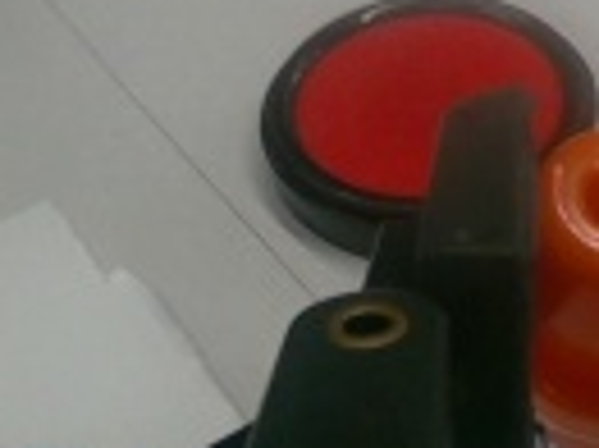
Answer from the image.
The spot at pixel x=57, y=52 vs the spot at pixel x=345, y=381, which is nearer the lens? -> Looks like the spot at pixel x=345, y=381.
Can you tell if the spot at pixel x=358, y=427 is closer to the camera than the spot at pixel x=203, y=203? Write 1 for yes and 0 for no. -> 1
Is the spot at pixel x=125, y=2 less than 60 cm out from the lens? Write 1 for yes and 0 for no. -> 1
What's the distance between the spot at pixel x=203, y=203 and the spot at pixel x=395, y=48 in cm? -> That's roughly 5.2 cm.
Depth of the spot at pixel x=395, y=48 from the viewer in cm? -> That's 21.4 cm.
